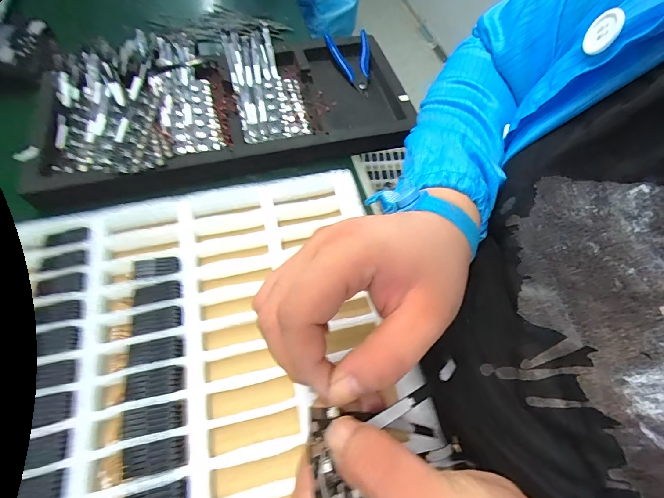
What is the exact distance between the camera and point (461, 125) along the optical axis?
0.832ft

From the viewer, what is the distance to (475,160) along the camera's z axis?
229 millimetres

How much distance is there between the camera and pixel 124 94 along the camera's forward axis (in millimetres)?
426

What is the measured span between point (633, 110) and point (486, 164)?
0.080 metres

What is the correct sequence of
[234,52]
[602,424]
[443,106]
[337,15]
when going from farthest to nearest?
[337,15] > [234,52] > [443,106] > [602,424]

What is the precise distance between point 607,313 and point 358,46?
51.9 centimetres

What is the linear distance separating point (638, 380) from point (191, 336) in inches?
11.18

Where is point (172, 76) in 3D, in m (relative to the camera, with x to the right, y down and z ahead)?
(-0.216, -0.233, 0.452)

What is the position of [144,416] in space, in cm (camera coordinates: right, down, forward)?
(-13.6, 12.1, 24.2)

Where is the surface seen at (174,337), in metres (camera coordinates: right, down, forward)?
(-0.128, 0.072, 0.272)

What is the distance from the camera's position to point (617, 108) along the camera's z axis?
0.559 ft

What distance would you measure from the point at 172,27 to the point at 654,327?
0.726m

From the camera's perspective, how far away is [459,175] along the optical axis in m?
0.221

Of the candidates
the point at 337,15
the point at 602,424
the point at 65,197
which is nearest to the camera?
the point at 602,424

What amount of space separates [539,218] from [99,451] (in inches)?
12.92

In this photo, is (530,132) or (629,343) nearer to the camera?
(629,343)

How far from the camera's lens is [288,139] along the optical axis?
418 millimetres

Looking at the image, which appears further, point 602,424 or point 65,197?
point 65,197

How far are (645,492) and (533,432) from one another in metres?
0.053

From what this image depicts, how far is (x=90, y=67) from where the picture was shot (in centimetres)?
46.1

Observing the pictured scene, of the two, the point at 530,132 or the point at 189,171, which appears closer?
the point at 530,132

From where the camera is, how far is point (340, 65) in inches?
18.99

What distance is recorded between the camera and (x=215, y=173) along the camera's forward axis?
408 millimetres
